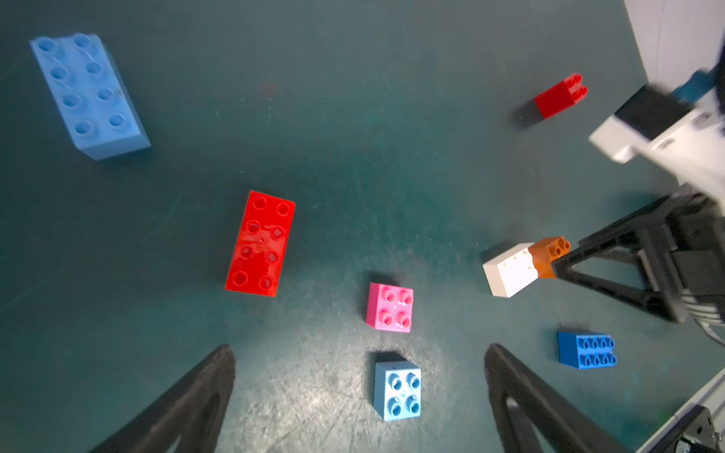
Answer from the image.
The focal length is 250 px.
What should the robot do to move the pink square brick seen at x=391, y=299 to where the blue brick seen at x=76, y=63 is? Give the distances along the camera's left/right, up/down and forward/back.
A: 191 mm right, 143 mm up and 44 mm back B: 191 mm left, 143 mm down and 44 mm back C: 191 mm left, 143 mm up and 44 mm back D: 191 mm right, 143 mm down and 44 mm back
C
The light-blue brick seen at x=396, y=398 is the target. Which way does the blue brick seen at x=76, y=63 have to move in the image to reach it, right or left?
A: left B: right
B
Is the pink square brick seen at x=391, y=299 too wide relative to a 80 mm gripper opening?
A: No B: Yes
A
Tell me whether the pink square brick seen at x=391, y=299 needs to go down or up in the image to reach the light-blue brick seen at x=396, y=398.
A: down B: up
A
